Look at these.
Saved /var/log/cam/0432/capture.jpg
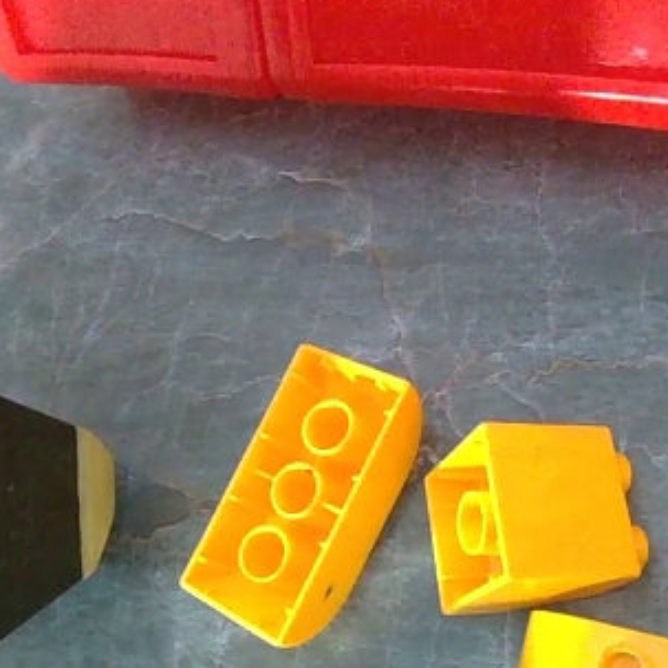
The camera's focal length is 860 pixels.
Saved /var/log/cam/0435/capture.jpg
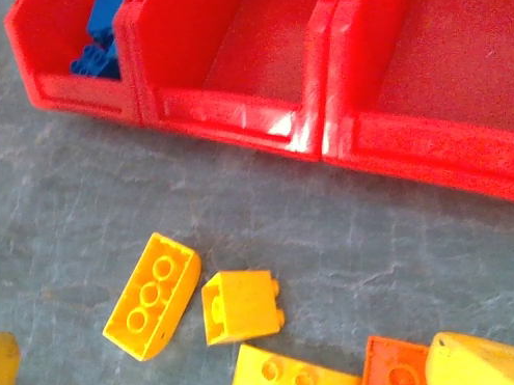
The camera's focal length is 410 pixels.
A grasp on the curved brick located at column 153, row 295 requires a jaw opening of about 4 cm.
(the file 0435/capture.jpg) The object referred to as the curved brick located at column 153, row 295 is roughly 7 cm long.
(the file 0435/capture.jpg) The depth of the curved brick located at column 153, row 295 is 23 cm.
